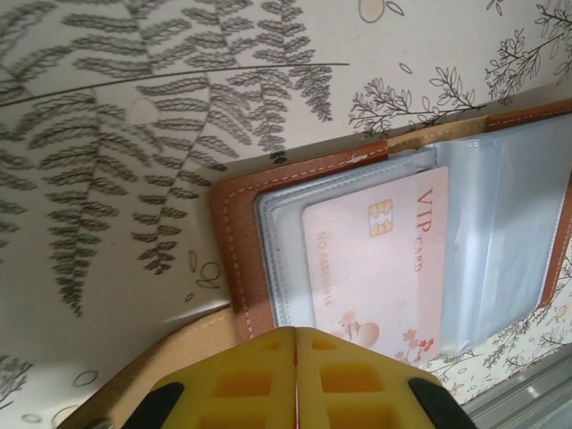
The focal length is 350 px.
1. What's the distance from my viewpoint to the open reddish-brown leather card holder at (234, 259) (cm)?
10.1
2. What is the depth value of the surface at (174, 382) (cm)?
6.3
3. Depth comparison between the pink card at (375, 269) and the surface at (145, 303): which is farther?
pink card at (375, 269)
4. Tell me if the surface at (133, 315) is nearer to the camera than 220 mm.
Yes.
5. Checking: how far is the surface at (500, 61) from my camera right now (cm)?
12.4
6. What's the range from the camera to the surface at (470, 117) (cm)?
12.6
